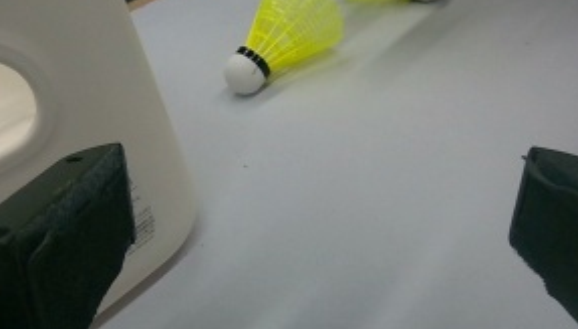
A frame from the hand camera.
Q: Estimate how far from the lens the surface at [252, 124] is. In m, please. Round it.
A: 0.27
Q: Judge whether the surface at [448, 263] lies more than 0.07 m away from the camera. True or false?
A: true
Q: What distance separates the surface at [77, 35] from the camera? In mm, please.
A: 137
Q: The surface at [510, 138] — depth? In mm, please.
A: 219
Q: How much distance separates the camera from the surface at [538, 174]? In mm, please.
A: 85
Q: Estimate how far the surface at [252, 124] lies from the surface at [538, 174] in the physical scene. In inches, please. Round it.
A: 8
